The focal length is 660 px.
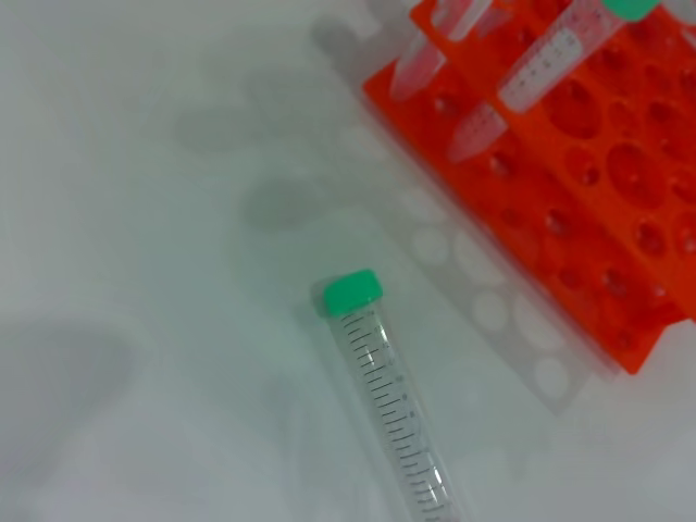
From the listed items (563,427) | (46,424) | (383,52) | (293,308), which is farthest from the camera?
(383,52)

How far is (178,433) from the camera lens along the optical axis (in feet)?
0.678

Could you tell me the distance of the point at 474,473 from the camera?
0.242 metres

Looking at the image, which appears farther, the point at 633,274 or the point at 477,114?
the point at 633,274

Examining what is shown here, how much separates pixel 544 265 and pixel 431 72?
92mm

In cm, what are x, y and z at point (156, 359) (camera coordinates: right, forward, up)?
(-5.9, 21.2, -3.0)

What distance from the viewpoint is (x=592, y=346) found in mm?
284

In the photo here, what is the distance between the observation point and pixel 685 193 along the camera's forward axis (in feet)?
0.873

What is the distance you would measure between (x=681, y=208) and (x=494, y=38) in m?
0.098

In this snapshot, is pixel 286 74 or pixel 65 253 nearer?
pixel 65 253

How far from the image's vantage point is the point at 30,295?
0.671 ft

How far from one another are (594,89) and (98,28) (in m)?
0.190

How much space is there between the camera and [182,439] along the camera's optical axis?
0.678 ft

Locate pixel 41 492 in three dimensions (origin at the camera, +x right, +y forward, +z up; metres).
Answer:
(-0.084, 0.187, -0.064)

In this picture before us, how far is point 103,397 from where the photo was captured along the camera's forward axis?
20.2cm

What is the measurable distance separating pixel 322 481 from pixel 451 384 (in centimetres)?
6.3

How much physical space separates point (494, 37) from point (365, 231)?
94mm

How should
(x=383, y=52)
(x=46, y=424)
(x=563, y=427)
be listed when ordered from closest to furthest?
(x=46, y=424), (x=563, y=427), (x=383, y=52)

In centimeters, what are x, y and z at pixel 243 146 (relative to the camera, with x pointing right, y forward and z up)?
(-3.7, 25.3, 4.5)

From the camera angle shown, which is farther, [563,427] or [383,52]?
[383,52]

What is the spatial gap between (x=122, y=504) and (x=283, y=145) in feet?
0.459

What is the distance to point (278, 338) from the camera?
0.756 ft

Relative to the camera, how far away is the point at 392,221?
0.267 m
